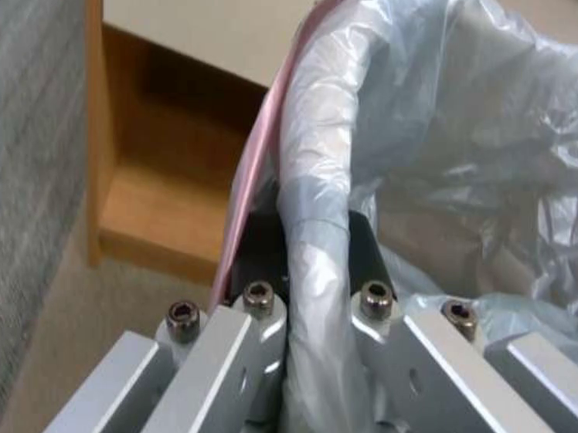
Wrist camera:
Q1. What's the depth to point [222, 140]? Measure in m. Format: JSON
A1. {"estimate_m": 0.564}

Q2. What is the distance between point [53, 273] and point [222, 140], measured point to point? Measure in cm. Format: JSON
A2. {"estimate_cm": 26.4}

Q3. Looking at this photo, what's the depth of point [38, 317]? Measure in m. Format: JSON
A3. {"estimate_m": 0.415}

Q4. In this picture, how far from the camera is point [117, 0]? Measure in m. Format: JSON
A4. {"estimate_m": 0.263}

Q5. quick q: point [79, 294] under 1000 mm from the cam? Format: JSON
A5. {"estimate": true}

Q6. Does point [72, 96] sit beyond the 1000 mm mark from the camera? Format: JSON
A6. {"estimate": false}

